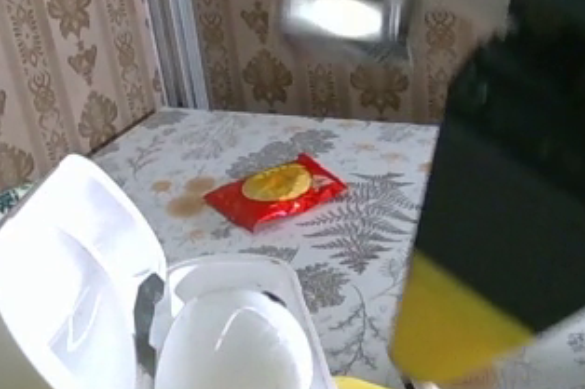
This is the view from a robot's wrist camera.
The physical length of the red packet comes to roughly 9.9 centimeters.
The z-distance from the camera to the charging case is 5.5 centimeters.
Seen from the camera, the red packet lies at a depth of 62.1 centimeters.
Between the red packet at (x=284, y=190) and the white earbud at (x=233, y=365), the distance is 55.8 centimeters.
